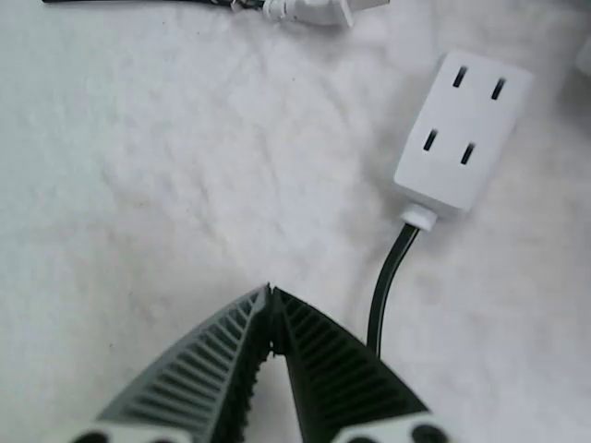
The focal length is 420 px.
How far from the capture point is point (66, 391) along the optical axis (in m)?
0.169

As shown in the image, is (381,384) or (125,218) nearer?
(381,384)

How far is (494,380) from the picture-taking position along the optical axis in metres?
0.127

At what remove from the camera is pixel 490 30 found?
0.448 ft

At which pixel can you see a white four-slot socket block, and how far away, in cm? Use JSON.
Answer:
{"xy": [462, 129], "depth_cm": 12.0}

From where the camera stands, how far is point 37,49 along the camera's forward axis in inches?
7.49

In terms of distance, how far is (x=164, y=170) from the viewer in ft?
0.543

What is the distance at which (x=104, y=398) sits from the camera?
0.537 ft

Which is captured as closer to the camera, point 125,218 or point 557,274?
point 557,274

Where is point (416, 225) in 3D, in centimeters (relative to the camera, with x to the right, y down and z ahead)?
(4.0, 0.3, 13.0)

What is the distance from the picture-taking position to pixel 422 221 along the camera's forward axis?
13.0cm

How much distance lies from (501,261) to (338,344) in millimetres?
63

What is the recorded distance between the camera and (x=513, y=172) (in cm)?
13.1

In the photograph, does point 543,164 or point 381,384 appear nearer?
point 381,384

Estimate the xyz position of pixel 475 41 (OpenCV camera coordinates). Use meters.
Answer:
(0.061, -0.057, 0.138)

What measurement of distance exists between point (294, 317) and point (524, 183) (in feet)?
0.270

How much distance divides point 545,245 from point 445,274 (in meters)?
0.030

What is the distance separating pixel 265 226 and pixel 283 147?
0.097ft
